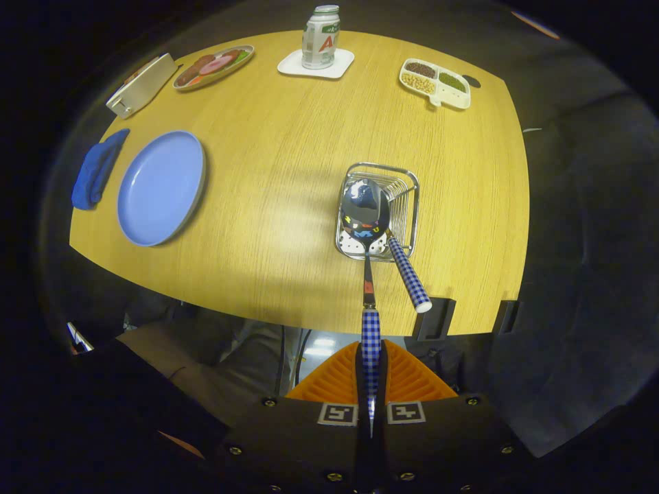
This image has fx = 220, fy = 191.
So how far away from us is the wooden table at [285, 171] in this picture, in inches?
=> Roughly 11.0 inches.
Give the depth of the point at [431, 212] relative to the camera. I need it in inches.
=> Looks like 11.2 inches.
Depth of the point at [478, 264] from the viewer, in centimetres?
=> 28.9 centimetres from the camera.
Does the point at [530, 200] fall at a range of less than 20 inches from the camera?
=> yes
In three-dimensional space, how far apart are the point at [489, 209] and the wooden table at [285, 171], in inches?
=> Around 12.8 inches.
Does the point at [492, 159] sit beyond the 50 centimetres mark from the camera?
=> no
